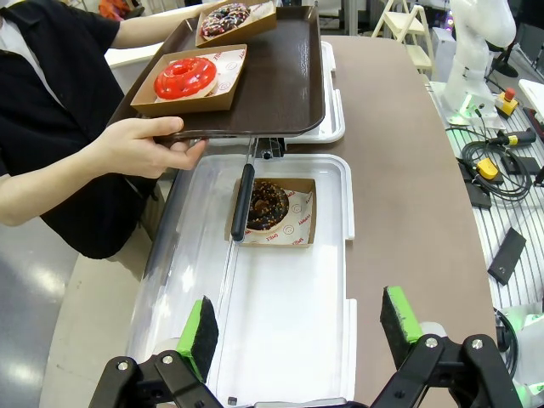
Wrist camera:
### which is deeper the spot at pixel 189,281 or the spot at pixel 262,388
The spot at pixel 189,281

### Find which of the spot at pixel 292,167 and the spot at pixel 410,326 lies farther from the camera.
The spot at pixel 292,167

### Give me the depth of the spot at pixel 405,281. Roughly is fine. Write numbers in words.
Forty-five centimetres

### Given the spot at pixel 105,169 and the spot at pixel 312,250, return the one farther from the camera.
The spot at pixel 312,250

### How long would a straight line from the spot at pixel 292,167 to the spot at pixel 405,281 be? Roughly is fine. Write numbers in words.
Twenty-nine centimetres

